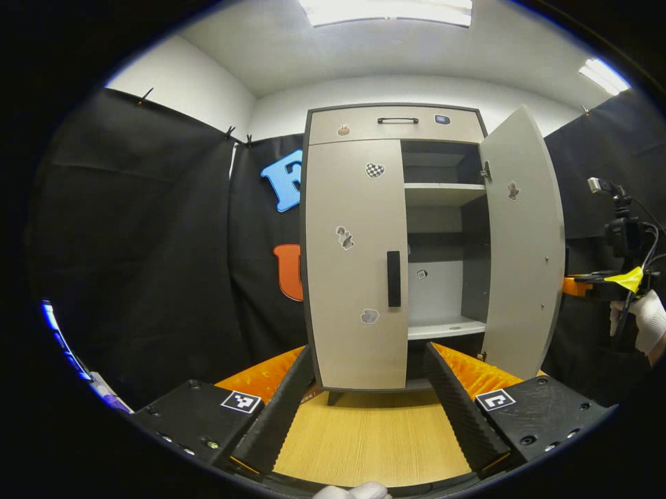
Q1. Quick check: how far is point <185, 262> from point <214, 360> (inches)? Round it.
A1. 20 inches.

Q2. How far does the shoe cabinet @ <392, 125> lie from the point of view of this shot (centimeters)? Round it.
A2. 50 centimeters.

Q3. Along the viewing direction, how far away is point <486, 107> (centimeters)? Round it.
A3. 104 centimeters.

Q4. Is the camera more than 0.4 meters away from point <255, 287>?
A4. Yes.

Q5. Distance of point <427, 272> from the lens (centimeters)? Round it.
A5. 74 centimeters.

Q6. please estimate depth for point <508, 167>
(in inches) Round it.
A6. 13 inches.

